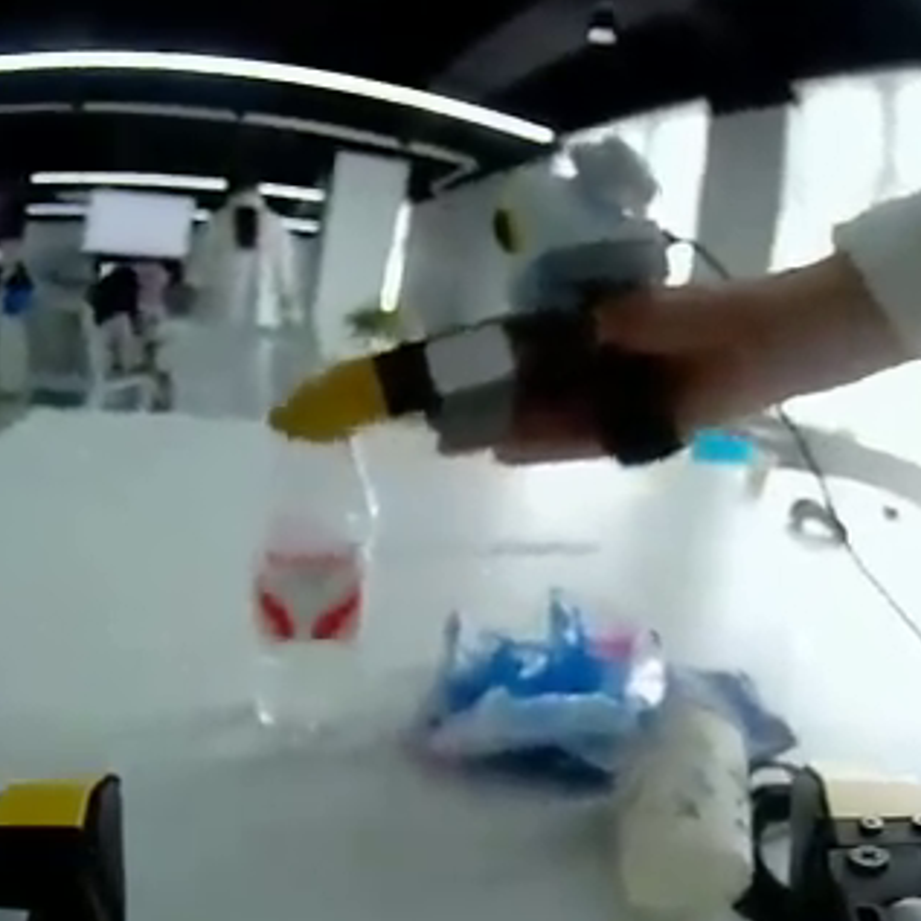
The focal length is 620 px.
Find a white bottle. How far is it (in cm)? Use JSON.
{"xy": [312, 559], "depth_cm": 25.2}
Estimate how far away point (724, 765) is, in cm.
22.5
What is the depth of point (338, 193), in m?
5.234
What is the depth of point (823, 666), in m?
0.456
